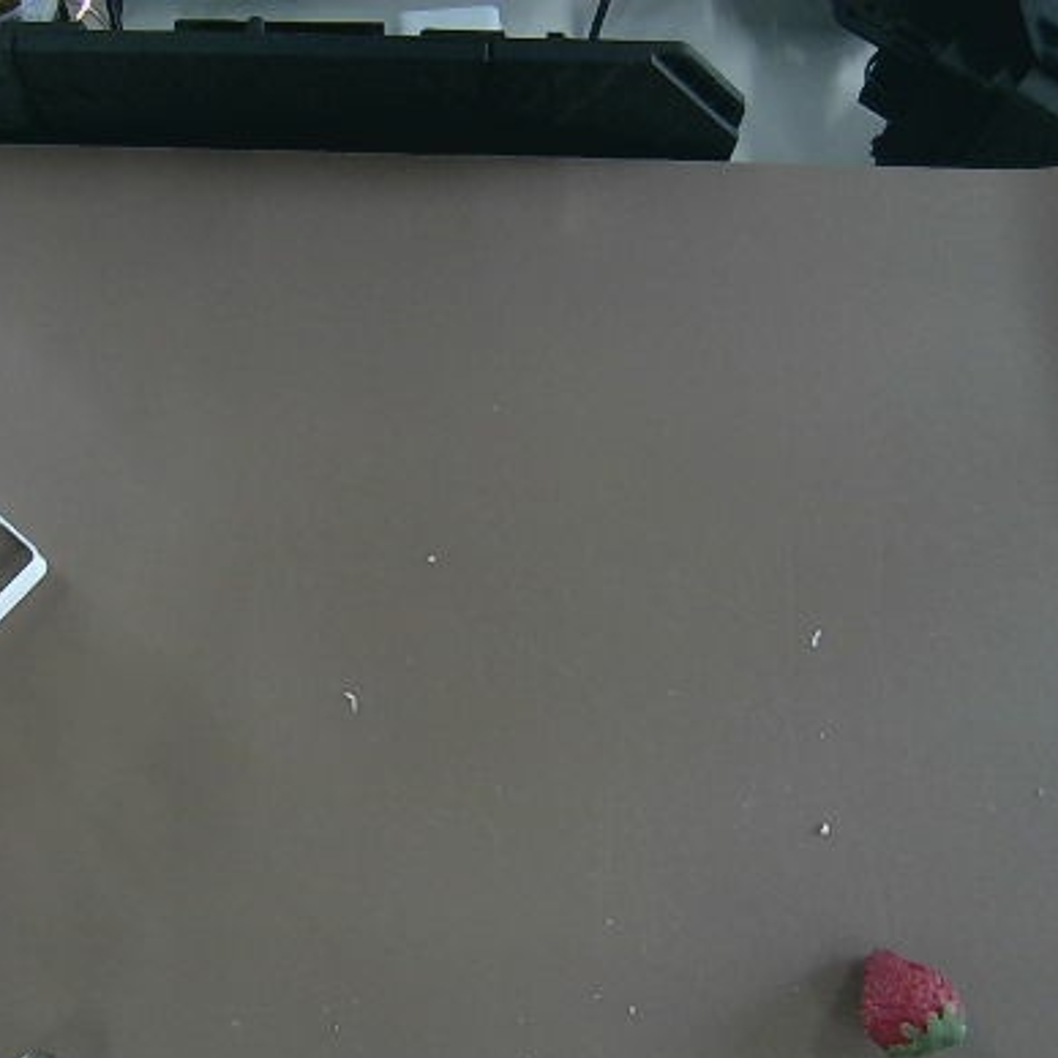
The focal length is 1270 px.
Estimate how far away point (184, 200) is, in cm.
52.7
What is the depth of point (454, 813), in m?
0.465
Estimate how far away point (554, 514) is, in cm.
49.2
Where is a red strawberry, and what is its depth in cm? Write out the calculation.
Location: (914, 1010)
Edges: (913, 963), (913, 1056)
Apparent span = 1056 - 963 = 93 px
Real span: about 3.0 cm
Distance = focal length * real span / apparent span = 1270 * 3.0 / 93 = 41.0 cm
